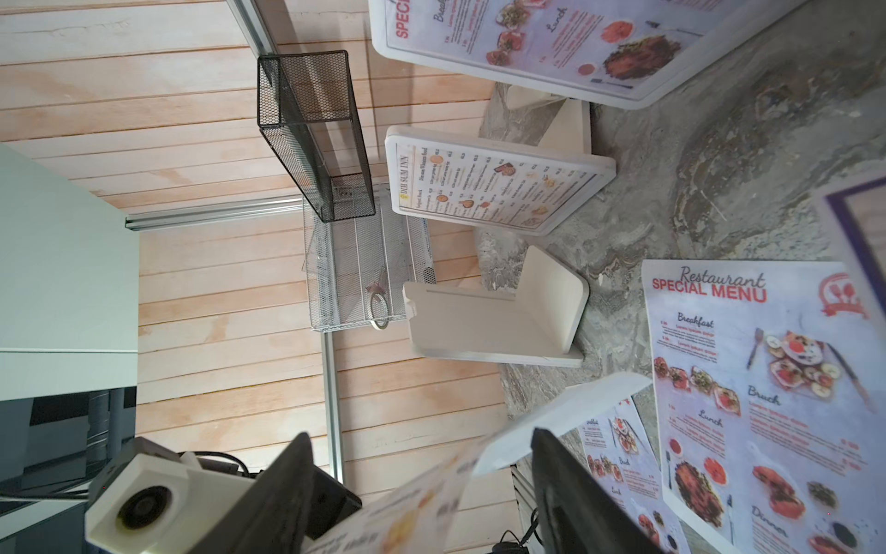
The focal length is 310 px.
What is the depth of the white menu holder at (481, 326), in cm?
40.6
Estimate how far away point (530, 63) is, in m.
0.223
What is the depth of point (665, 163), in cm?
24.1
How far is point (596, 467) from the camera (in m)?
0.399
